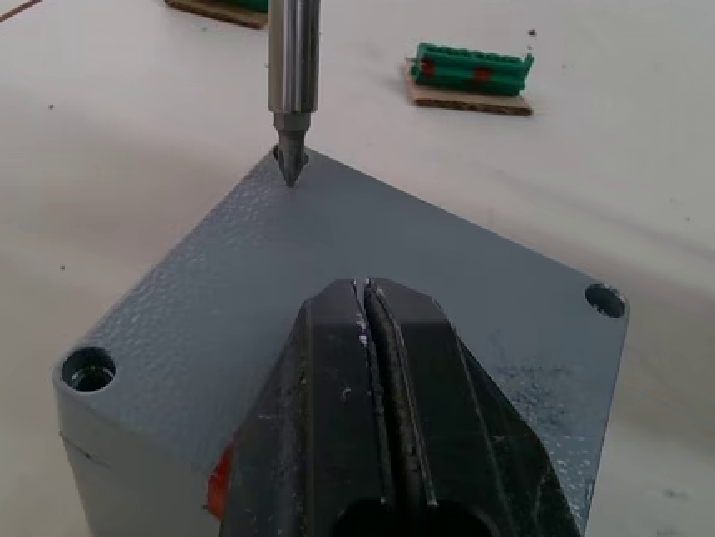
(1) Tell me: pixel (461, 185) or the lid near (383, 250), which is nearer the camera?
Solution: lid near (383, 250)
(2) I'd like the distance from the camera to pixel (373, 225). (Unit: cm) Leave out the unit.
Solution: 12.8
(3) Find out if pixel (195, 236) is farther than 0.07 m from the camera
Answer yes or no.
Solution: Yes
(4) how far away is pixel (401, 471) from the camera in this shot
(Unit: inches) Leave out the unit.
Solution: 2.5
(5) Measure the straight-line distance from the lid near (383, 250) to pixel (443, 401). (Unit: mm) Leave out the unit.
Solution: 58
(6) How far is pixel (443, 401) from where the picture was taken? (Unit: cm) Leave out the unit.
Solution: 6.9
